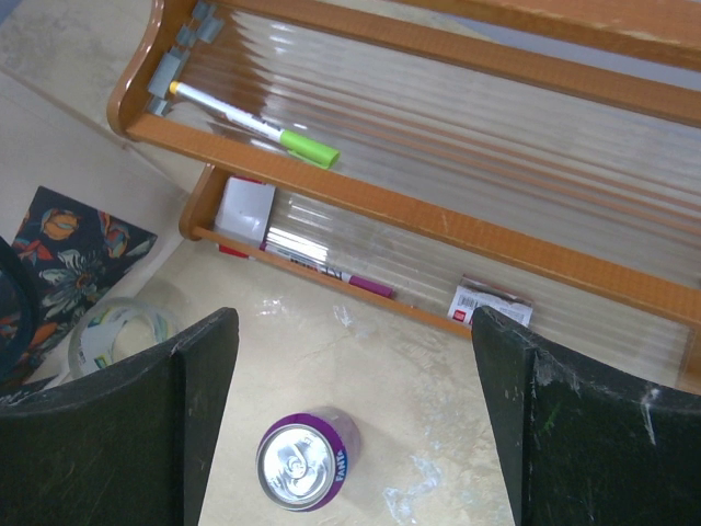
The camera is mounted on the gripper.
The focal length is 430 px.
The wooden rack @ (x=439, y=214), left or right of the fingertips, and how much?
Right: 53 millimetres
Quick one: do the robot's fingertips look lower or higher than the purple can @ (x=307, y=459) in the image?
Higher
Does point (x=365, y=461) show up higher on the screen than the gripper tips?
No
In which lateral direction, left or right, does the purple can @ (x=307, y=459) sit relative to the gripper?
Left
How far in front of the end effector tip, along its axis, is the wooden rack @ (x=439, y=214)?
115 millimetres
